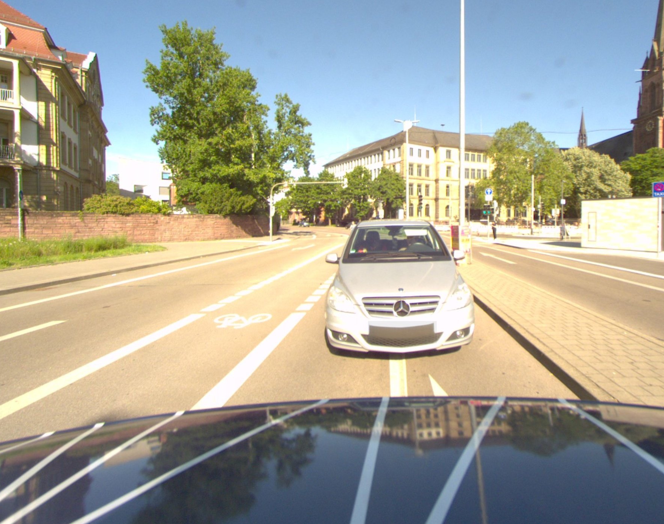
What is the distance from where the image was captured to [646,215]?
48.7 feet

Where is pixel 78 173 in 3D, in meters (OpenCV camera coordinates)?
(-27.83, -10.28, 42.87)

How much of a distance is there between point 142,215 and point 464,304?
92.0 ft

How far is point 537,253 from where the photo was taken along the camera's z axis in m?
16.8

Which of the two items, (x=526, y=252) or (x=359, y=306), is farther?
(x=526, y=252)

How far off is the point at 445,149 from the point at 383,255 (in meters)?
77.4

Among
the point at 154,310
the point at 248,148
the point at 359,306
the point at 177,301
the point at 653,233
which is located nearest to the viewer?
the point at 359,306

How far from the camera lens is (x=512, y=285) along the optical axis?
7.44m

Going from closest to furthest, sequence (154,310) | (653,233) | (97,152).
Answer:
(154,310)
(653,233)
(97,152)

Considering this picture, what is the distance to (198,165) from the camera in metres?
32.7

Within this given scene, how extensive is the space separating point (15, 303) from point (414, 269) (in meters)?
9.71

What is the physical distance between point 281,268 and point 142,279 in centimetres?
437

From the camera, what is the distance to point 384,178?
217ft

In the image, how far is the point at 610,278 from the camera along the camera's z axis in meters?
9.11

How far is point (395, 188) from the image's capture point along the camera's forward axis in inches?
2539

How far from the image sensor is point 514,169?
5589cm

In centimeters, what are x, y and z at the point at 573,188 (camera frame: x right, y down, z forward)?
(4315, -1287, 5380)

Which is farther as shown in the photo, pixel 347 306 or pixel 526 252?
pixel 526 252

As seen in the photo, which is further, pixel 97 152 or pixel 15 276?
pixel 97 152

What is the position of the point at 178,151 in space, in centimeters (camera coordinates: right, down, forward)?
(-1520, -1141, 3701)

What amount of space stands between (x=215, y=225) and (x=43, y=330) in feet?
86.6

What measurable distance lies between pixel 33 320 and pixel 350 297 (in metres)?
6.85

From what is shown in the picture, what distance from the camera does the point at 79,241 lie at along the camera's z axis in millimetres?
20446
